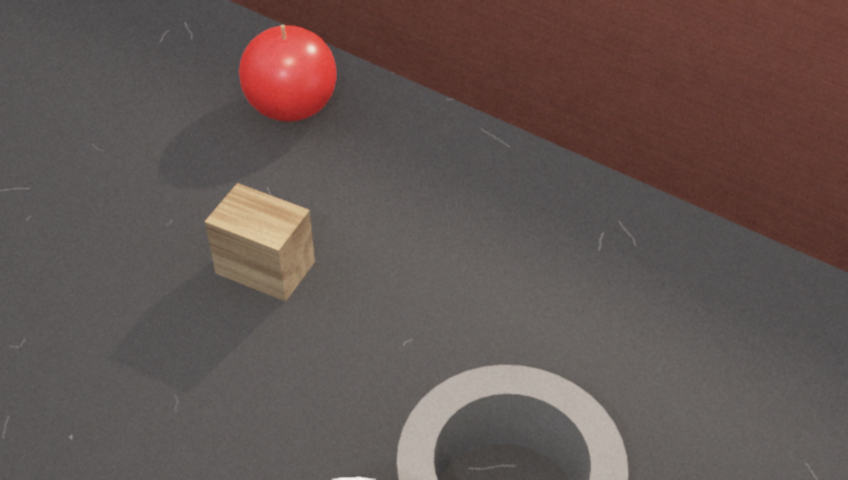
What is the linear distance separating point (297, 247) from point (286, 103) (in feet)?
0.413

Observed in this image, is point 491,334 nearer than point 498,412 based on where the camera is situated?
No

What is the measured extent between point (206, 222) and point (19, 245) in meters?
0.136

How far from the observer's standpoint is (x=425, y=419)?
54.9cm

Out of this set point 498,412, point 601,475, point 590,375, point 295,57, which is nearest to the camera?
point 601,475

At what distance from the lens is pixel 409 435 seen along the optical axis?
543 mm

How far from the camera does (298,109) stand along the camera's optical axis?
73.6 cm

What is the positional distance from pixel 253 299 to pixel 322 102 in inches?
6.20

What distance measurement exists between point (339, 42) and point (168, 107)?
0.631m

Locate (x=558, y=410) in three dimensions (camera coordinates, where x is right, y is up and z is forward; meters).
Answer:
(0.067, -0.085, 0.554)

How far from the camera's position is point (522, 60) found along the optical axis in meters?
1.223

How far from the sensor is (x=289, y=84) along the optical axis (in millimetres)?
724

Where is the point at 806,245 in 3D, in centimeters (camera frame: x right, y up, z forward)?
(40.0, -0.6, 115.9)

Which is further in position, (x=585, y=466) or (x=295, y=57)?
(x=295, y=57)

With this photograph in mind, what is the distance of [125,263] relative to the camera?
67.9cm

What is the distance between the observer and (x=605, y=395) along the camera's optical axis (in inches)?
24.28

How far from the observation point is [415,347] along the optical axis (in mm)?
638
